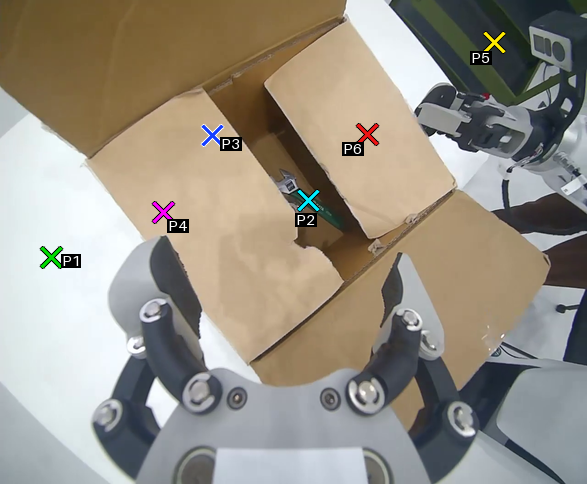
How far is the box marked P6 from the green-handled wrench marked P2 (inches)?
Going straight from the box marked P6 to the green-handled wrench marked P2 covers 5.7 inches.

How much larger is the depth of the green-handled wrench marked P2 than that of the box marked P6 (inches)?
The camera's distance to the green-handled wrench marked P2 is greater than its distance to the box marked P6 by 4.9 inches.

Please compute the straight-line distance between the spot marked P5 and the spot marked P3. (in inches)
Going straight from the spot marked P5 to the spot marked P3 covers 49.5 inches.

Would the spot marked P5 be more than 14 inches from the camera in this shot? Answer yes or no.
yes

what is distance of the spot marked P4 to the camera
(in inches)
The range from the camera to the spot marked P4 is 7.5 inches.

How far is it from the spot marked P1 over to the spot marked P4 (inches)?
As the crow flies, the spot marked P1 to the spot marked P4 is 10.9 inches.

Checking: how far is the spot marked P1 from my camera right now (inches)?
In camera coordinates, the spot marked P1 has a depth of 12.1 inches.

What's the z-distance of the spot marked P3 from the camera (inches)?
The spot marked P3 lies at roughly 7.7 inches from the camera.

